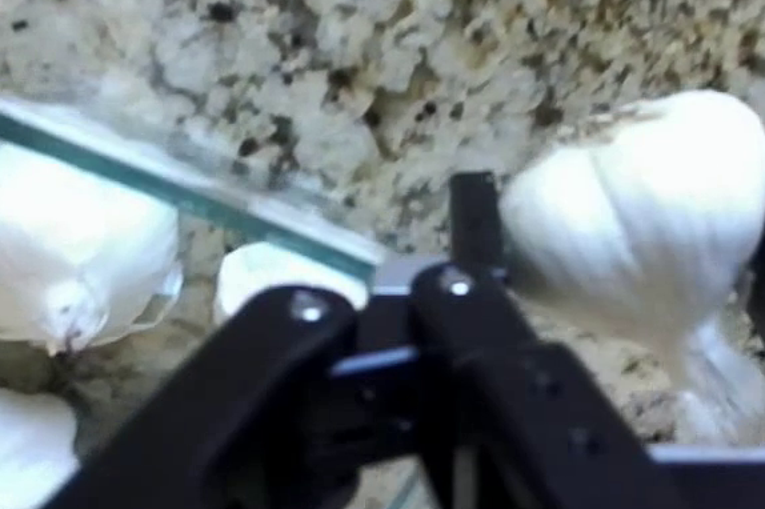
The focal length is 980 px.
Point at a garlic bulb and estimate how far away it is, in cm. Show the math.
Location: (51, 244)
Endpoints: (18, 340), (81, 170)
Size in pixels = √((81 − 18)² + (340 − 170)²) = 181 px
Real size ≈ 4.6 cm
Depth = focal length × real size / size in pixels = 980 × 4.6 / 181 = 24.9 cm
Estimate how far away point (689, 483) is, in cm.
9.2
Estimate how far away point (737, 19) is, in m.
0.29
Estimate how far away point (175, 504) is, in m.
0.09
